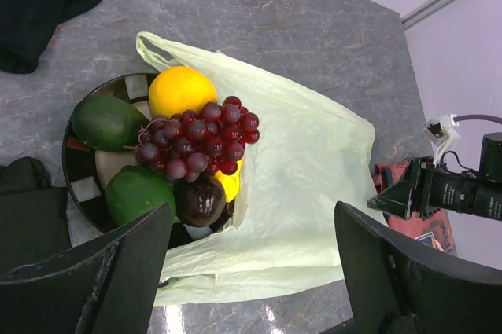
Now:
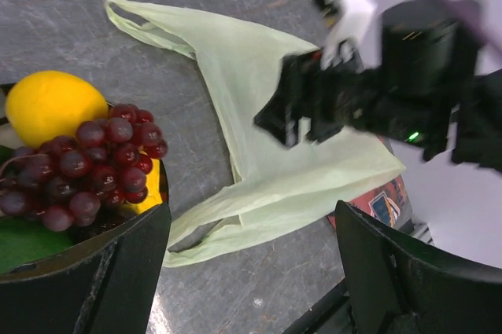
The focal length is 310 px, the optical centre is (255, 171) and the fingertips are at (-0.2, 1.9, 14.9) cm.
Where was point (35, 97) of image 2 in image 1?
[175, 81]
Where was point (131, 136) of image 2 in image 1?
[238, 119]
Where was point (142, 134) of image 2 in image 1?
[246, 120]
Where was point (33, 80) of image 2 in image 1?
[175, 70]
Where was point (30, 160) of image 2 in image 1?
[168, 123]
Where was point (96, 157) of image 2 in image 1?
[210, 130]
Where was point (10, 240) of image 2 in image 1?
[138, 179]
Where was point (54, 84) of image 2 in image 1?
[189, 75]
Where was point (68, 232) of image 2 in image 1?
[175, 185]
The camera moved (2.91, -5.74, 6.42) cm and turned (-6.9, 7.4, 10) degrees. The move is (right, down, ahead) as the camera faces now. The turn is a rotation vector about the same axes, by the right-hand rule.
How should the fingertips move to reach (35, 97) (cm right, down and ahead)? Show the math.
Same point in image 1: (175, 81)
Lens distortion: small
Without the rotation = (175, 81) rotated by (6.9, -7.4, -10) degrees = (107, 54)
Disparity in x = 107 − 35 = 72 px
Pixels from centre = 107 − 255 = -148 px
Depth = (focal length × move right − pixels from centre × move ahead) / disparity = (310 × 2.91 − (-148) × 6.42) / 72 = (902.1 − (-950.16)) / 72 = 1852.26 / 72 = 25.7 cm
Right of the camera ≈ -18.6 cm
Down from the camera ≈ -6.2 cm
From the fingertips = (right, down, depth) − fingertips = (-18.6, -6.2, 25.7) − (-0.2, 1.9, 14.9) = (-18.4, -8.1, 10.8) cm
Between the fingers? no
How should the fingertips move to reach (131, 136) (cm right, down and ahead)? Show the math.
Same point in image 1: (238, 119)
Lens distortion: small
Without the rotation = (238, 119) rotated by (6.9, -7.4, -10) degrees = (184, 86)
Disparity in x = 184 − 131 = 53 px
Pixels from centre = 184 − 255 = -71 px
Depth = (focal length × move right − pixels from centre × move ahead) / disparity = (310 × 2.91 − (-71) × 6.42) / 53 = (902.1 − (-455.82)) / 53 = 1357.92 / 53 = 25.6 cm
Right of the camera = (x − centre x) × depth / focal length = (131 − 255) × 25.6 / 310 = -10.2 cm
Down from the camera = (y − centre y) × depth / focal length = (136 − 171) × 25.6 / 310 = -2.9 cm
From the fingertips = (right, down, depth) − fingertips = (-10.2, -2.9, 25.6) − (-0.2, 1.9, 14.9) = (-10.0, -4.8, 10.7) cm
Between the fingers? no
